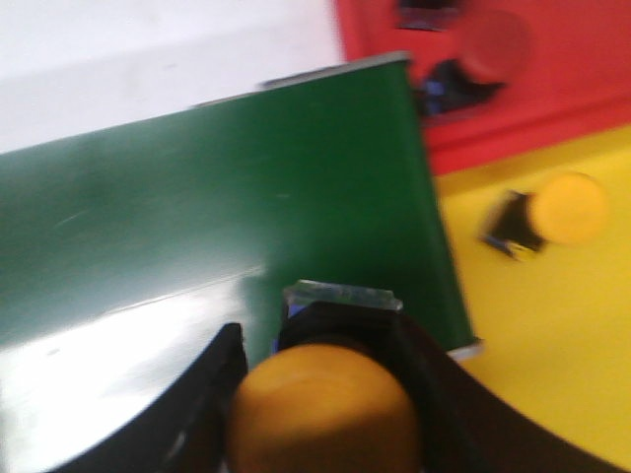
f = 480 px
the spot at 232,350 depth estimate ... 9.8 centimeters
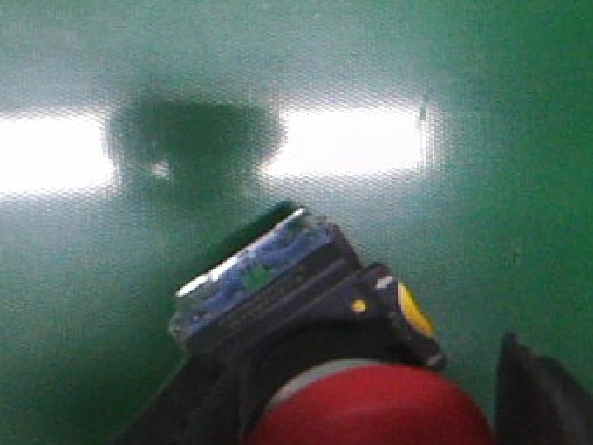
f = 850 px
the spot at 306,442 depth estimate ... 10.7 centimeters
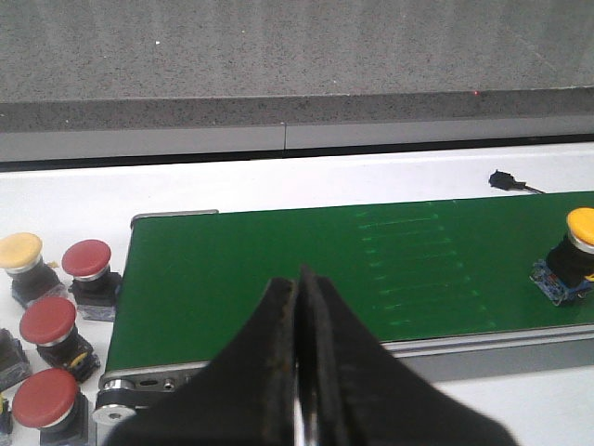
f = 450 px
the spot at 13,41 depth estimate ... 61.2 centimeters
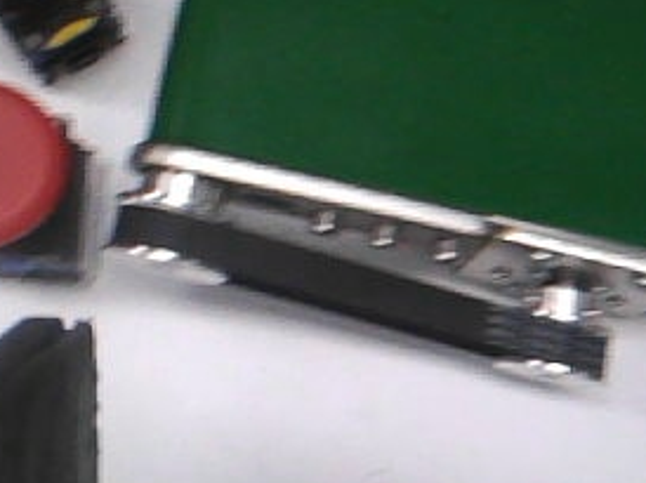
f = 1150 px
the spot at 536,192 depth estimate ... 25.9 centimeters
